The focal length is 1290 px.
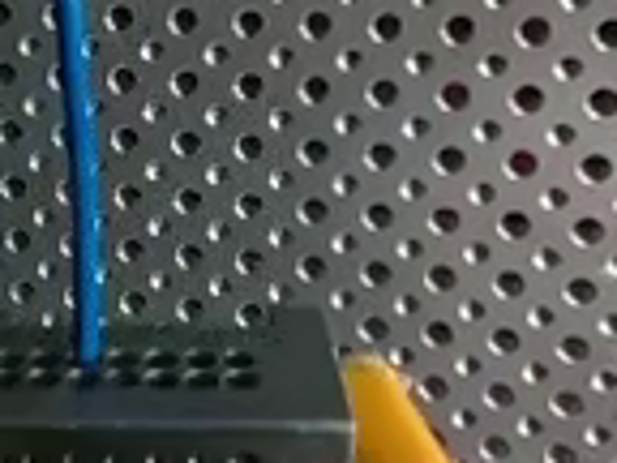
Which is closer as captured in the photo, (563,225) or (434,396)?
(563,225)

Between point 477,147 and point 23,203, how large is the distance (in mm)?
148

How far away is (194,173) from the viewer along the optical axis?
41.0 cm

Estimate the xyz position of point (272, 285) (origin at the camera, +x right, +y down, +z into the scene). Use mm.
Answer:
(-12, 18, 424)

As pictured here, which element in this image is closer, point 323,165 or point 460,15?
point 460,15

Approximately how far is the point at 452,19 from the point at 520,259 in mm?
78

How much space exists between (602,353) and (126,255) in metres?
0.153

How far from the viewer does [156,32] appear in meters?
0.390

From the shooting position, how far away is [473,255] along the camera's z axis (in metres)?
0.412

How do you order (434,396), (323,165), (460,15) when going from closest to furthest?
1. (460,15)
2. (323,165)
3. (434,396)

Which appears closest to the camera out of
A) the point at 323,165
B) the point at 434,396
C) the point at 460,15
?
the point at 460,15

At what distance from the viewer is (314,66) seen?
389 mm

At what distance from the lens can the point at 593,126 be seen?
0.386m

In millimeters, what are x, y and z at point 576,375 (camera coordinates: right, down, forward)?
(82, 45, 422)

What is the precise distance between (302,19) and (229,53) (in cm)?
2.5

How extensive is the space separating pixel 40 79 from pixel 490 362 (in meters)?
0.169

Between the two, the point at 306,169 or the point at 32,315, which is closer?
the point at 306,169

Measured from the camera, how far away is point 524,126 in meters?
0.388

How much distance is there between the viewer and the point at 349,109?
0.394 metres

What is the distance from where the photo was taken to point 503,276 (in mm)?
415

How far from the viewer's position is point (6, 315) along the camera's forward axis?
446 mm

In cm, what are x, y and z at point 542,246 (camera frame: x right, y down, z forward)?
(6.9, 0.4, 40.4)

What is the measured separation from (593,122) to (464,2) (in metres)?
0.051
